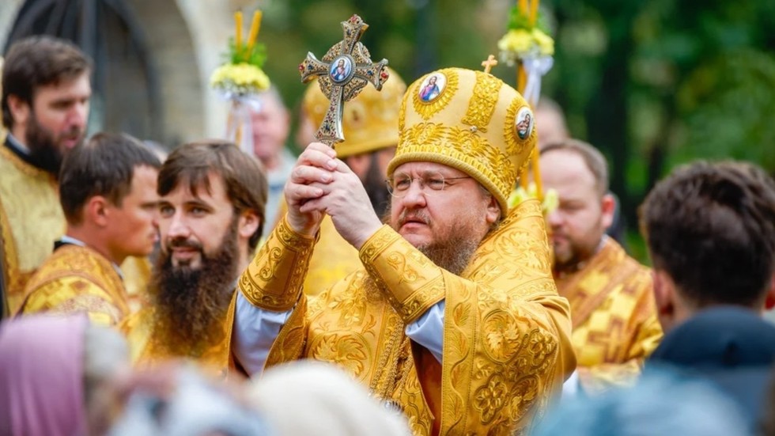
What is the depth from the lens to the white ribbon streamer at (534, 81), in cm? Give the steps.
Edge pixels: (550, 56), (530, 105)
Physical span parallel to the image plane: about 25.2 cm
Span in the image = sqrt((550 - 530)^2 + (105 - 56)^2) = 53 px
Focal length: about 2520 px
Depth = focal length * physical span / span in the image = 2520 * 25.2 / 53 = 1198.2 cm
